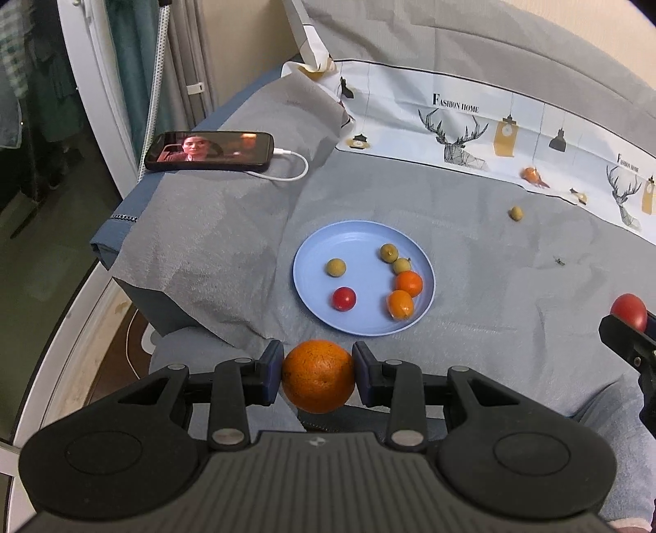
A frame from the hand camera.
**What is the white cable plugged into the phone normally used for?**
Charging the phone or transferring data

**Estimate the real-world distance between the white printed cloth at (450, 124) and the grey bedspread at (450, 262).**
16.2in

**Between the white printed cloth at (450, 124) and the grey bedspread at (450, 262), what's closest to the camera?**
The grey bedspread

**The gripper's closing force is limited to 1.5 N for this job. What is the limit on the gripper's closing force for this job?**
The gripper's closing force is limited to 1.5 N.

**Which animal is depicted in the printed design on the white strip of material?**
The white strip is printed with deer that have large antlers.

**how far apart the blue plate at (315, 262) and the point at (230, 96)**
34.1in

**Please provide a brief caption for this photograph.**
Robotic gripper holding an orange fruit

**In this picture, how far from the camera is the blue plate at (315, 262)?**
17.0in

